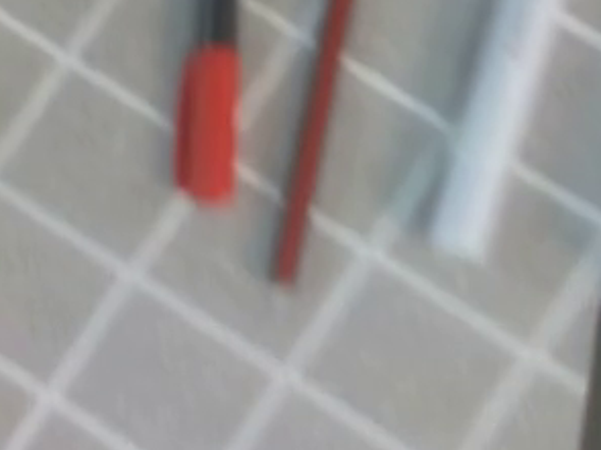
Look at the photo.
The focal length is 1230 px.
1. Would the point at (90, 141) be more than 6 inches from the camera in this shot? (yes/no)
yes
2. How far off is the point at (72, 257) from the red-and-black pen at (216, 27)?
3 inches
3. Estimate how far from the lens the red-and-black pen at (216, 27) is.
12 inches
4. From the camera, how far is the point at (141, 147)?
13 inches
5. If I'm looking through this camera, how far away is the point at (398, 253)?
13 inches
6. Please tell me the depth of the point at (72, 257) as seen from the camera.
13 inches
7. Need depth of the point at (27, 292) from the camera.
13 inches
